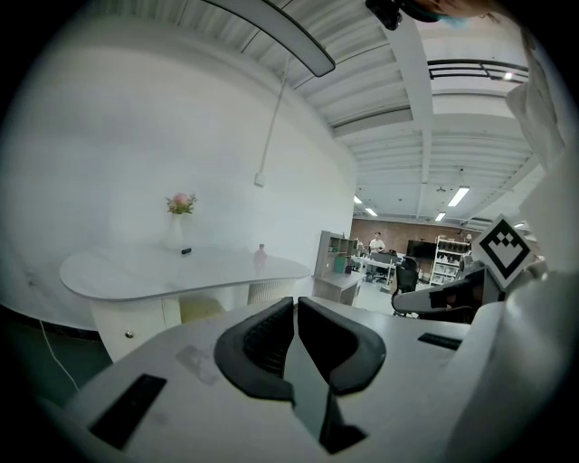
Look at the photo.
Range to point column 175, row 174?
0.63 m

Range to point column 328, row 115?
1.44 m

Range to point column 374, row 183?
2.97 m

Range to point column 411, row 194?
2.87 m

